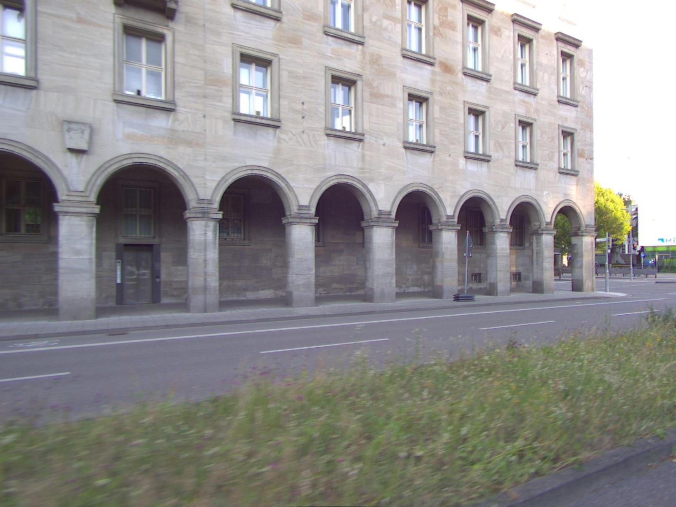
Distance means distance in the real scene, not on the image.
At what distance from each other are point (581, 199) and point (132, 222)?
78.5ft

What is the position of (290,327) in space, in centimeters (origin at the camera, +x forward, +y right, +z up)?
(1069, -122, -183)

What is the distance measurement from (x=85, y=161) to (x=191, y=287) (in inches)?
188

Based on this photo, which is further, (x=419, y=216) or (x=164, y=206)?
(x=419, y=216)

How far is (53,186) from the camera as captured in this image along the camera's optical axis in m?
14.8

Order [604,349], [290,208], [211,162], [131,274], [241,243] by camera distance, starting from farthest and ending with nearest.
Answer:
[241,243]
[131,274]
[290,208]
[211,162]
[604,349]

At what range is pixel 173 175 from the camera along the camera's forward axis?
13724mm

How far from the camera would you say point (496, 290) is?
822 inches

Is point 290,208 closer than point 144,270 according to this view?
Yes

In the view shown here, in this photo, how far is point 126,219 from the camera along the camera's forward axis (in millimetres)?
16176

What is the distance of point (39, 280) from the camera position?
1456cm

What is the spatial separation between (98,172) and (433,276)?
14005 millimetres

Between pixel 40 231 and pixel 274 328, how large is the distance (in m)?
10.0

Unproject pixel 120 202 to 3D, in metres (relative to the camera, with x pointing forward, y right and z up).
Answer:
(16.01, -8.38, 1.90)

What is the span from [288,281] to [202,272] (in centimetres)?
320

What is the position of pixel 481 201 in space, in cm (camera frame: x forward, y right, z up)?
(2099, 721, 252)

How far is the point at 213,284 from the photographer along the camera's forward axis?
14.1 m

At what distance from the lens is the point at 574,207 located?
79.4ft

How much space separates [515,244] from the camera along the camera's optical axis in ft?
87.9

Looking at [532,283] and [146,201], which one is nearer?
[146,201]

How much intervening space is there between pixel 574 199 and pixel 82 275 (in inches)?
973

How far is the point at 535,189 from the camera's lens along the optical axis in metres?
22.5

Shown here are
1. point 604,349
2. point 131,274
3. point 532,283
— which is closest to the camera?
point 604,349
